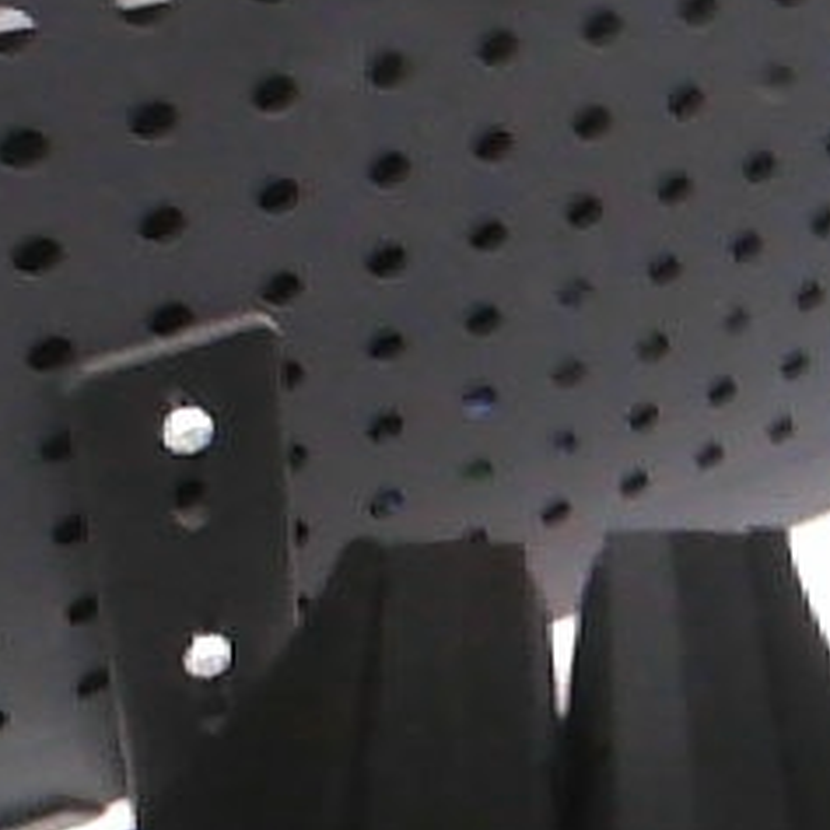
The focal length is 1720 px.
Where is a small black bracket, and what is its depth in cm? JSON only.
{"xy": [176, 422], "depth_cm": 23.6}
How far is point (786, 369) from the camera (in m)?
0.309
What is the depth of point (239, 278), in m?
0.234
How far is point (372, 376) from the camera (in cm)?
25.5
